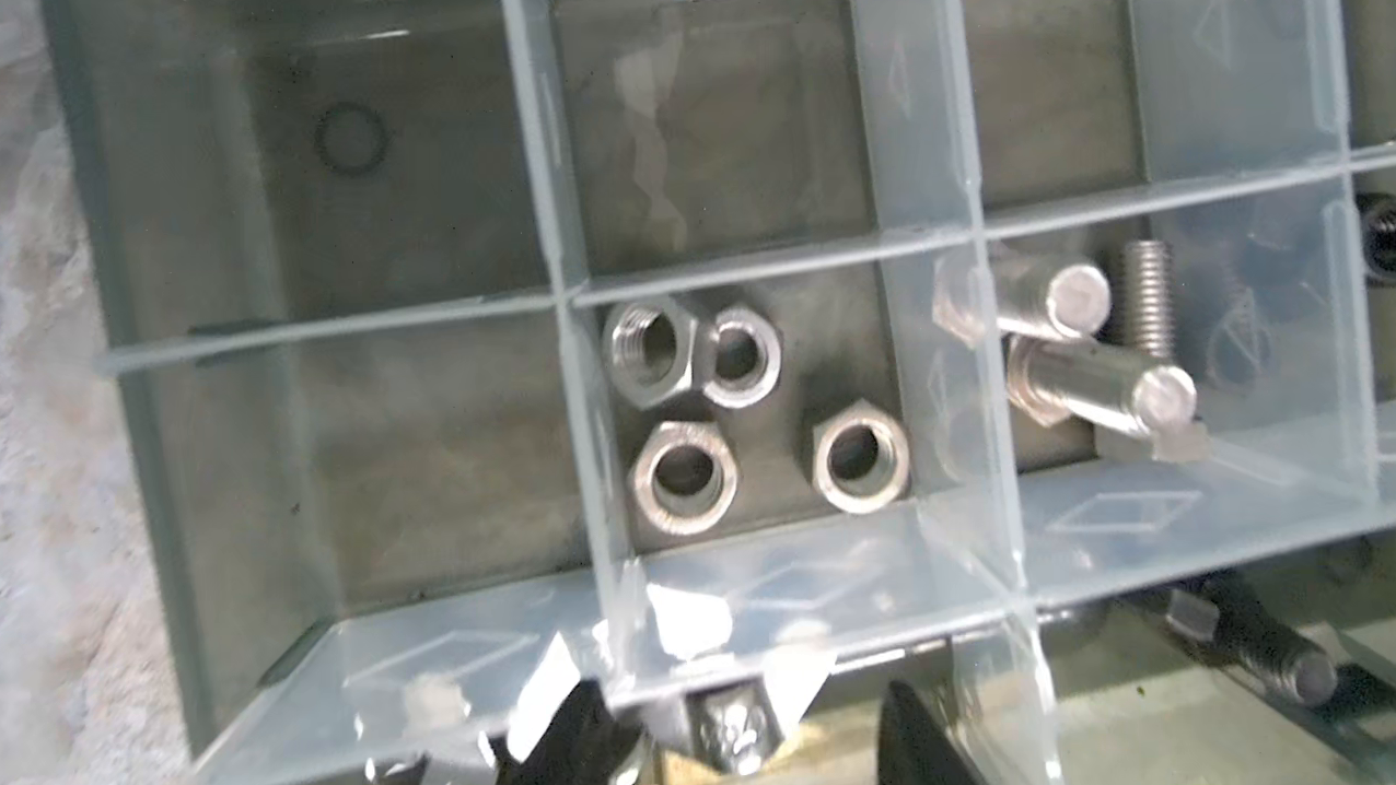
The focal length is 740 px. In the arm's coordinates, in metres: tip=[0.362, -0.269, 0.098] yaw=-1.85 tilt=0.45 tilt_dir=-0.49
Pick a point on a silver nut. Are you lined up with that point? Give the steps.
Silver nut: pixel (686, 475)
Where the gripper would land: (701, 518)
Error right in the picture ≈ -0.003 m
Error up in the picture ≈ 0.006 m
Picture right, in the arm's axes = (cos(yaw), sin(yaw)) = (cos(-1.85), sin(-1.85)) = (-0.276, -0.961)
Picture up, in the arm's axes = (-sin(yaw), cos(yaw)) = (0.961, -0.276)
Move = error right × picture right + error up × picture up = -0.003 × (-0.276, -0.961) + 0.006 × (0.961, -0.276) = (0.007, 0.001) m
New position = tip + move = (0.362, -0.269) + (0.007, 0.001) = (0.369, -0.268) m
Length of the move = √(0.007² + 0.001²) = 0.007 m
Lined up (within 0.02 m)? 0.007 < 0.02, so yes
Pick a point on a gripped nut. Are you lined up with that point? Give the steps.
Gripped nut: pixel (745, 338)
Where the gripper would land: (701, 518)
Error right in the picture ≈ 0.011 m
Error up in the picture ≈ 0.038 m
Picture right, in the arm's axes = (cos(yaw), sin(yaw)) = (cos(-1.85), sin(-1.85)) = (-0.276, -0.961)
Picture up, in the arm's axes = (-sin(yaw), cos(yaw)) = (0.961, -0.276)
Move = error right × picture right + error up × picture up = 0.011 × (-0.276, -0.961) + 0.038 × (0.961, -0.276) = (0.033, -0.021) m
New position = tip + move = (0.362, -0.269) + (0.033, -0.021) = (0.395, -0.290) m
Length of the move = √(0.033² + (-0.021)²) = 0.039 m
Lined up (within 0.02 m)? 0.039 ≥ 0.02, so no
